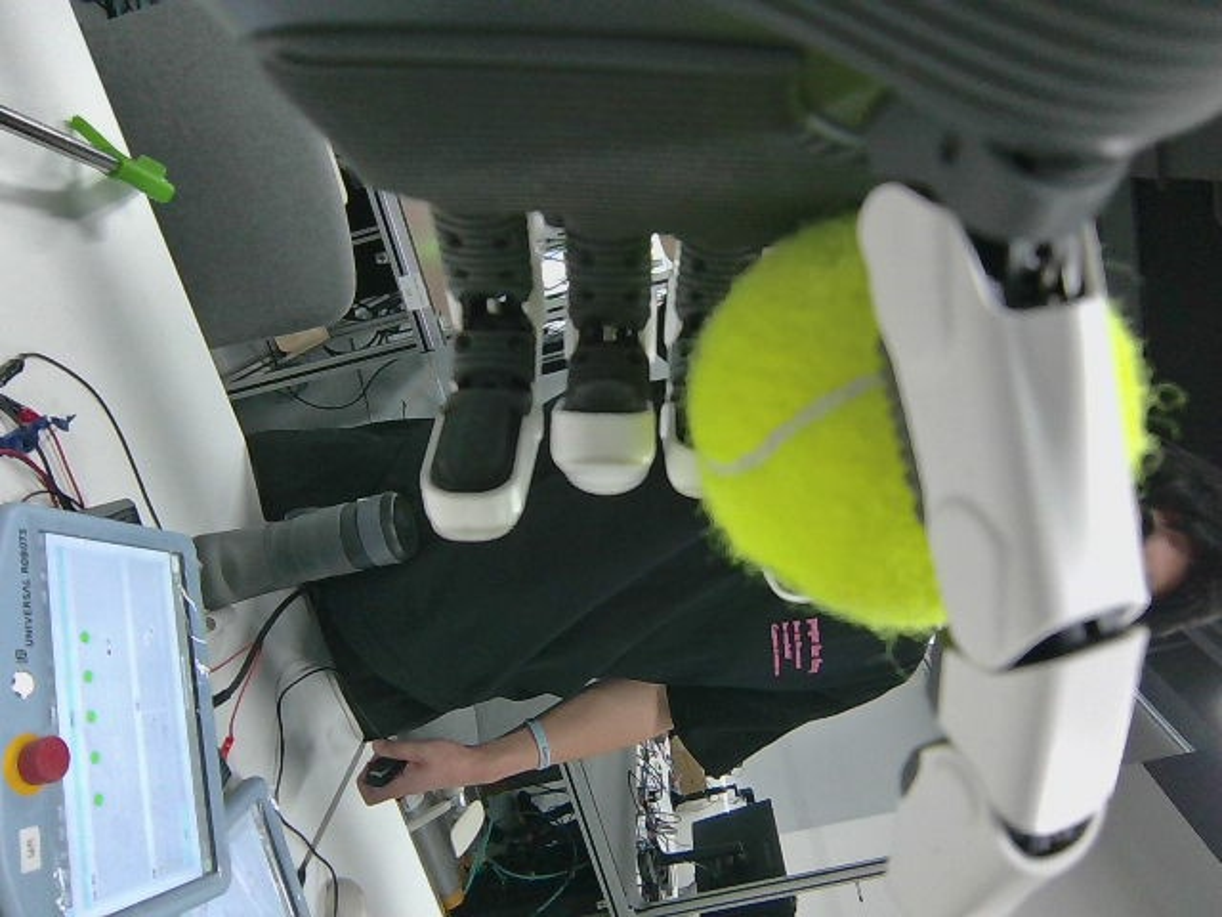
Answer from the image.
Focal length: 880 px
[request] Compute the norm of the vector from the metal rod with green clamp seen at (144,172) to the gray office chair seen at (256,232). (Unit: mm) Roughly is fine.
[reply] 250 mm
